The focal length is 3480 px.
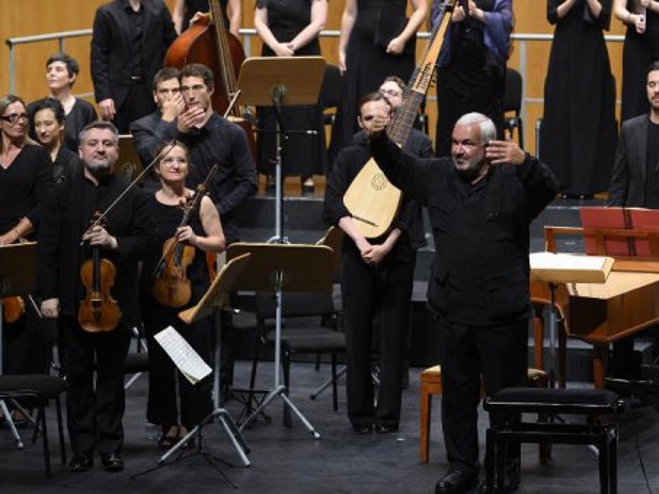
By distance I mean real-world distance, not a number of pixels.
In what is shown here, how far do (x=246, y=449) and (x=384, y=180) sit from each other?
4.79 ft

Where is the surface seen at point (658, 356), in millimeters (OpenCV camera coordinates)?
(1331, 445, 14090)

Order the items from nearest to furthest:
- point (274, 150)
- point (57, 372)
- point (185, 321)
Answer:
point (185, 321)
point (57, 372)
point (274, 150)

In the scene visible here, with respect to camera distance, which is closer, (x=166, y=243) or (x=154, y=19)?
(x=166, y=243)

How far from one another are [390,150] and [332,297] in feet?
13.9

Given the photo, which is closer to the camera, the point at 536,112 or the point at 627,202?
the point at 627,202

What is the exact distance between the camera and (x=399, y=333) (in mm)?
15849

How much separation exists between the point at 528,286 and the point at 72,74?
6.49m

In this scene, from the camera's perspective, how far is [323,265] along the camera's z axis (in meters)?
15.1

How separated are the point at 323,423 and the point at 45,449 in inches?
91.6

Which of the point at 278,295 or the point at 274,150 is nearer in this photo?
the point at 278,295

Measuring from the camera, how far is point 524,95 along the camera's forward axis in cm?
2415

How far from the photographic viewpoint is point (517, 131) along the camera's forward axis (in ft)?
79.7

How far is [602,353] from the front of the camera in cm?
1564

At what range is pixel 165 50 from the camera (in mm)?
21268

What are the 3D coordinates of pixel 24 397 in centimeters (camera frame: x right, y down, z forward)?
(-125, 62, 1426)

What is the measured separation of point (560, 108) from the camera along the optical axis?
21.0 meters

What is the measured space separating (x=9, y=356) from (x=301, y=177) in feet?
21.5

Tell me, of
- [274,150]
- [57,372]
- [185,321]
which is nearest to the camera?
[185,321]

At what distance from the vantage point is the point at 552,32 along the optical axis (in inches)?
981

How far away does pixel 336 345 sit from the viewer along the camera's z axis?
53.3 ft

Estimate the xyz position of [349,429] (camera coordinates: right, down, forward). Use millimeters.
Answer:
(94, 844, 16110)

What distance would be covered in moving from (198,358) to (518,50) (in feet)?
36.2
